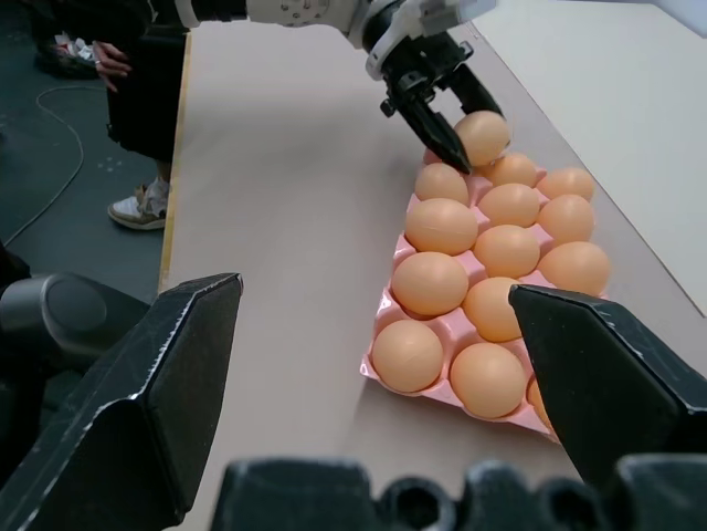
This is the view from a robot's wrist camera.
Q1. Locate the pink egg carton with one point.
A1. (455, 330)

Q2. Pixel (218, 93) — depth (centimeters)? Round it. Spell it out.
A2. Forty-three centimetres.

